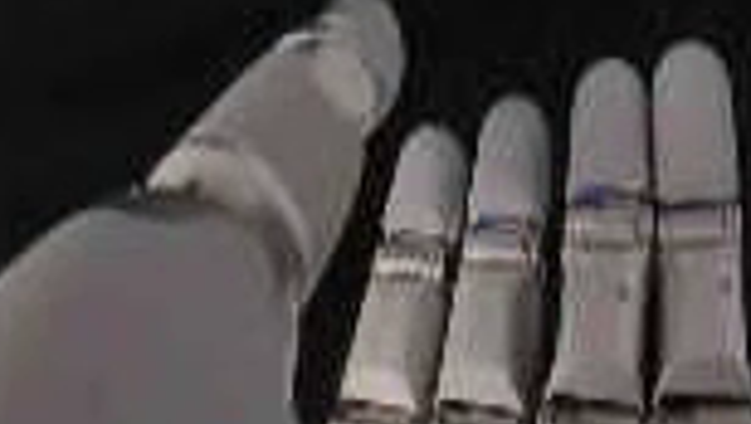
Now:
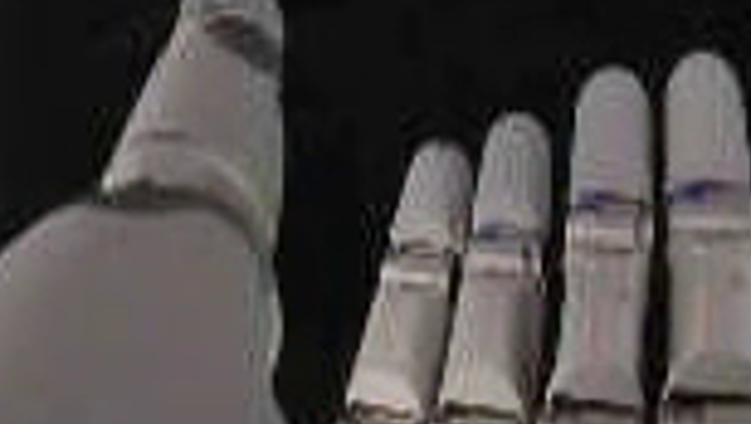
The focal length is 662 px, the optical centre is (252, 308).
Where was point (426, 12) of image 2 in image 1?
out of view
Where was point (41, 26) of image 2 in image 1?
out of view
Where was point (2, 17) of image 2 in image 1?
out of view
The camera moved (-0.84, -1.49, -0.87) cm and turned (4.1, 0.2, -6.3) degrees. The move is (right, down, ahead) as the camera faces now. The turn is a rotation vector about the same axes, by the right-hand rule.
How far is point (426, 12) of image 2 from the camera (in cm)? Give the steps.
Same point in image 1: out of view, so can't triangulate
Depth by eye: about 76.5 cm
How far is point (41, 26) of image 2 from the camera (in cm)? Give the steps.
Same point in image 1: out of view, so can't triangulate
Depth by eye: about 111.7 cm
